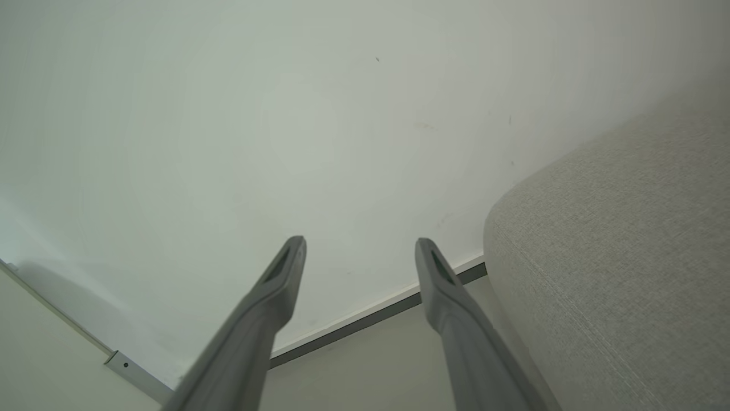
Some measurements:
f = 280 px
Q: Pixel (543, 123) vs the seat @ (615, 257): is the first one nearer the camera? (yes/no)
A: No.
Q: How far from pixel (185, 123) is the seat @ (615, 257) in inches? Round it.
A: 30
Q: dist pixel (264, 343) to pixel (523, 226) in inches? Round it.
A: 14
Q: What's the z-distance of pixel (177, 124) from the camera in inches? Round it.
A: 24
Q: What is the distance between pixel (348, 253) and pixel (434, 232), measured point to point in inches? Round it.
A: 9
